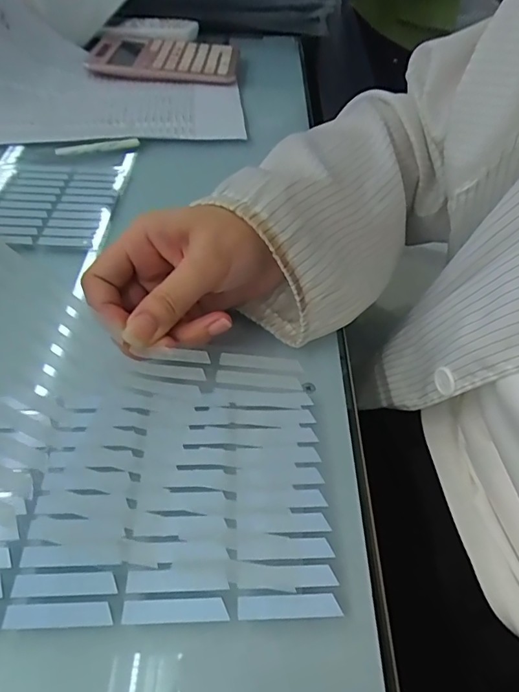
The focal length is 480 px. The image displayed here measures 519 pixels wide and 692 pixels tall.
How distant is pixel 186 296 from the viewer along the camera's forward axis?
0.819 feet

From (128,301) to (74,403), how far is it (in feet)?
0.207

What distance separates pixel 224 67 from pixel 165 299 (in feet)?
1.478

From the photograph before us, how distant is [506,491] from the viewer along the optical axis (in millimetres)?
267

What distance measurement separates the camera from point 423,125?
1.131 feet

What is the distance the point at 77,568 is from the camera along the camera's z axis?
0.672ft

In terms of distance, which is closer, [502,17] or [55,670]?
[55,670]

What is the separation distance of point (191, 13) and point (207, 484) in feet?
2.195

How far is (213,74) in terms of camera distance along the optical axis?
0.557 meters

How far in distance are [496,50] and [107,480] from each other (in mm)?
313

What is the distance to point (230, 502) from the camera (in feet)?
0.747

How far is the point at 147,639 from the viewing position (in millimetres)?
189

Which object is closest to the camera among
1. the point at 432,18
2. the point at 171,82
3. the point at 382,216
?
the point at 382,216

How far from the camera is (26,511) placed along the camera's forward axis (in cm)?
21.7

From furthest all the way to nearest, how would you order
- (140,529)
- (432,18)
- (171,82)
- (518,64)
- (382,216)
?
(432,18) → (171,82) → (382,216) → (518,64) → (140,529)

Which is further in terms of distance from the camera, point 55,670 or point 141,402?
point 141,402

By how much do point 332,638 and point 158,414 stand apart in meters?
0.135

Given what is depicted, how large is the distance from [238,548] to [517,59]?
289mm

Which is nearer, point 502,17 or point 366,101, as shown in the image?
point 502,17

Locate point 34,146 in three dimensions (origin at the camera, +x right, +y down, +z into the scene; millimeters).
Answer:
(-211, -187, 445)

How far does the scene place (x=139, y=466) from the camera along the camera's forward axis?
23.5 cm

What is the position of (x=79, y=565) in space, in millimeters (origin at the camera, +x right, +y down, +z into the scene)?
(-78, 95, 205)

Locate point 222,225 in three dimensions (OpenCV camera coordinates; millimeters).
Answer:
(-19, -64, 250)
